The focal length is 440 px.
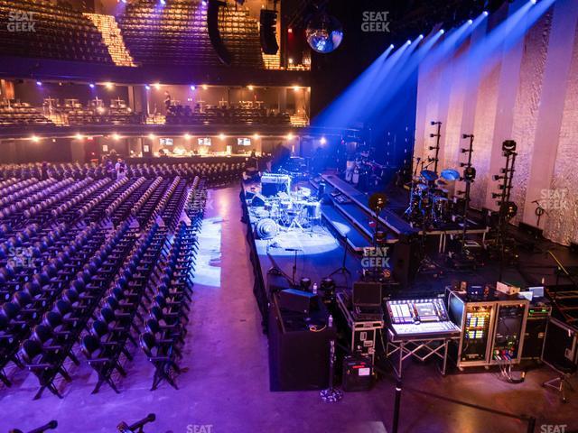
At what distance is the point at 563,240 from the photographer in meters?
9.48

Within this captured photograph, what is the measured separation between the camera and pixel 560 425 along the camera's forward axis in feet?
15.0

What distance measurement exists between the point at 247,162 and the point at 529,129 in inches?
547

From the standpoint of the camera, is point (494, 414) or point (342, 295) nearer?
point (494, 414)

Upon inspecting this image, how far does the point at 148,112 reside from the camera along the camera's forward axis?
80.5 feet

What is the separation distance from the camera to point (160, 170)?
65.9ft

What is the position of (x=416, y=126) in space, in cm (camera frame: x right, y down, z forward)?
(464, -326, 1590)

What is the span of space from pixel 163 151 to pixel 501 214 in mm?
19511

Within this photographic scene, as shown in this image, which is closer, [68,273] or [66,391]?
[66,391]

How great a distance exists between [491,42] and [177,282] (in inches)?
411

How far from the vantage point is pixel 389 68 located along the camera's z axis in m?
18.4

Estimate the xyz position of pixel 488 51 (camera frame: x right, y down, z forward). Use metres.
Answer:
(5.48, -4.54, 12.06)

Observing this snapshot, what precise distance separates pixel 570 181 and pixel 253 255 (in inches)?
273

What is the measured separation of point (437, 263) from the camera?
8.48m

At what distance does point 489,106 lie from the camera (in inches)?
470

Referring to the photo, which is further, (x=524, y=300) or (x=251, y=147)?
(x=251, y=147)

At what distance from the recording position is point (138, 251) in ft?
28.1

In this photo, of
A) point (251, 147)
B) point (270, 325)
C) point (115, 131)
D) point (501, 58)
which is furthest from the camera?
point (251, 147)

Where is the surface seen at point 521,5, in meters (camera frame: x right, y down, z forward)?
(5.71, -5.18, 10.77)

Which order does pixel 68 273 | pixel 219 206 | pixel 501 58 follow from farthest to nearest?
pixel 219 206 → pixel 501 58 → pixel 68 273

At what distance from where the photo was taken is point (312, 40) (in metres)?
7.30

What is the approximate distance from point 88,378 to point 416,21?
12831 mm

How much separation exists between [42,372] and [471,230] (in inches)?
315
